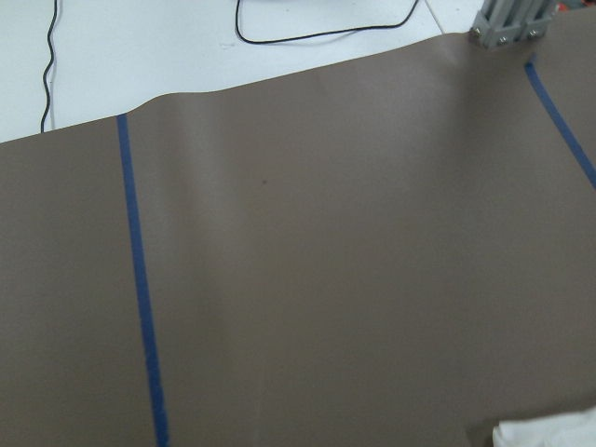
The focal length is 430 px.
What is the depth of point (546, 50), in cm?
43.4
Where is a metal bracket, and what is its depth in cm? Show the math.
Position in the image: (504, 22)
Opposite edges: (473, 24), (548, 24)
Size in the image = 548 − 473 = 75 px
True size ≈ 7.1 cm
Distance from the camera = focal length × true size ÷ size in the image = 430 × 7.1 ÷ 75 = 40.7 cm
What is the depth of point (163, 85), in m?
0.583
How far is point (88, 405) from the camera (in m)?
0.324
